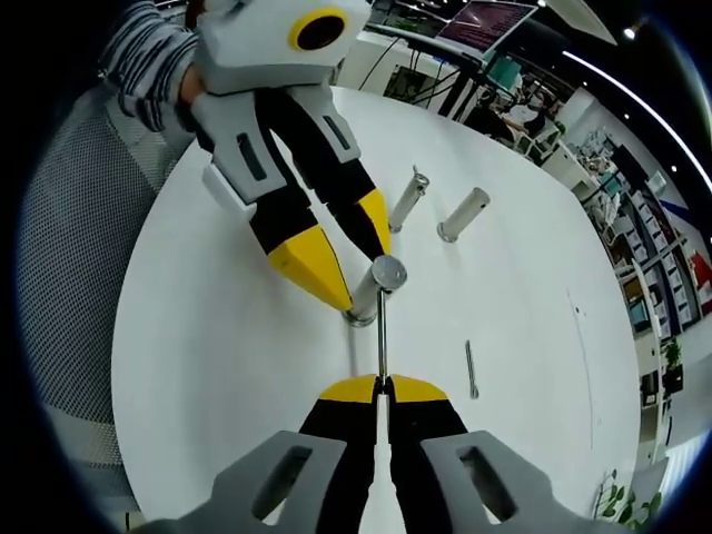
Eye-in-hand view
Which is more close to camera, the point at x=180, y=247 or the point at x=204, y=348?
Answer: The point at x=204, y=348.
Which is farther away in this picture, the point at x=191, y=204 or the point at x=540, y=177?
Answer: The point at x=540, y=177.
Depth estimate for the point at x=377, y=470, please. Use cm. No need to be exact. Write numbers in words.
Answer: Twelve centimetres.
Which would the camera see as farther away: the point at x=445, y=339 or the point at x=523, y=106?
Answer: The point at x=523, y=106.
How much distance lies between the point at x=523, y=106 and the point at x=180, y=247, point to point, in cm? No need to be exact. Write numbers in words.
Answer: Two hundred sixty-four centimetres.
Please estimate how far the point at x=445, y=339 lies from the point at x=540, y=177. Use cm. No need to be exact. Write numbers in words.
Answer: Sixty-five centimetres.
